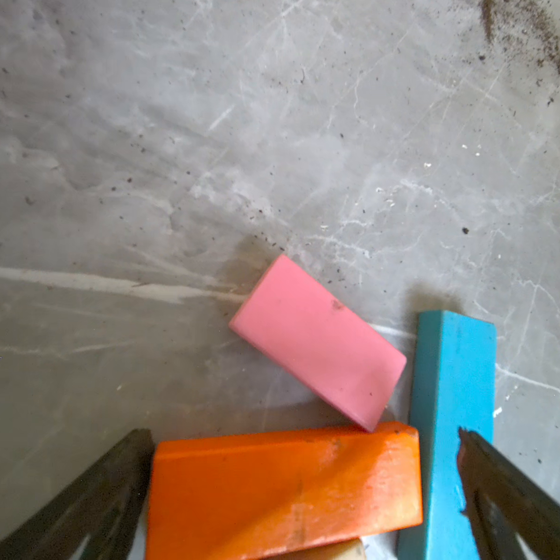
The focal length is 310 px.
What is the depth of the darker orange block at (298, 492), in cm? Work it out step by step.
Actual span ≈ 8.4 cm
Opposite edges: (149, 505), (420, 482)
Span in pixels = √((420 − 149)² + (505 − 482)²) = 272 px
Distance from the camera = focal length × actual span / span in pixels = 310 × 8.4 / 272 = 9.6 cm
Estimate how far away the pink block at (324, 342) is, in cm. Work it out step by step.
Actual span ≈ 2.8 cm
Opposite edges: (297, 378), (350, 310)
Span in pixels = √((350 − 297)² + (378 − 310)²) = 86 px
Distance from the camera = focal length × actual span / span in pixels = 310 × 2.8 / 86 = 10.1 cm
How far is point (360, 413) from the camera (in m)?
0.107
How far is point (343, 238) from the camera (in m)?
0.131
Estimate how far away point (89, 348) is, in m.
0.097
